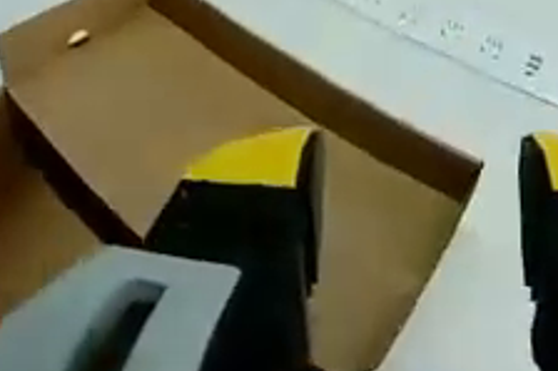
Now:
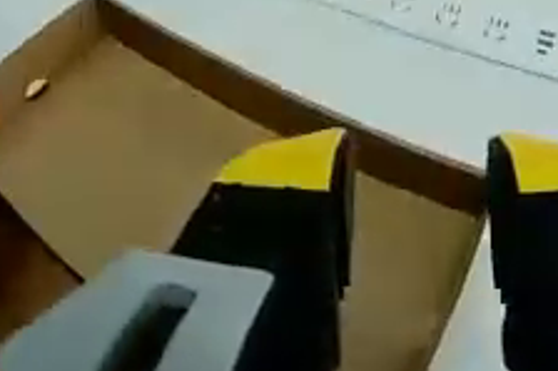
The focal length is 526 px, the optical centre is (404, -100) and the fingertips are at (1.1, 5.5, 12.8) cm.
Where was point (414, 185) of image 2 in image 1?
[406, 167]
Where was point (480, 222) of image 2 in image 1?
[461, 206]
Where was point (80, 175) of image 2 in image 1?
[115, 119]
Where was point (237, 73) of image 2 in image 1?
[273, 49]
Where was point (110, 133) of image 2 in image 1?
[147, 87]
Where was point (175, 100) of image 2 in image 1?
[207, 69]
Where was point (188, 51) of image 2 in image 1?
[230, 25]
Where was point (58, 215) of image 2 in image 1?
[91, 149]
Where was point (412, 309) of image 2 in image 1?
[397, 266]
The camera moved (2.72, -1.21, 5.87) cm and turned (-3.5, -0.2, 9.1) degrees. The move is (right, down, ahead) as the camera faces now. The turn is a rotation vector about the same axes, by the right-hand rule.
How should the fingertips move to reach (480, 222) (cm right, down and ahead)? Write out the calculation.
Same point in image 1: (461, 206)
Lens distortion: too large to triangulate
Depth by eye ≈ 25.2 cm
Right of the camera ≈ 4.2 cm
Down from the camera ≈ 18.0 cm
Offset = (right, down, depth) − fingertips = (4.2, 18.0, 25.2) − (1.1, 5.5, 12.8) = (3.1, 12.5, 12.4) cm
Between the fingers? no
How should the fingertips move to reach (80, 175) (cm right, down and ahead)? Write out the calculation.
Same point in image 1: (115, 119)
Lens distortion: too large to triangulate
Depth by eye ≈ 24.1 cm
Right of the camera ≈ -19.7 cm
Down from the camera ≈ 16.7 cm
Offset = (right, down, depth) − fingertips = (-19.7, 16.7, 24.1) − (1.1, 5.5, 12.8) = (-20.8, 11.2, 11.3) cm
Between the fingers? no
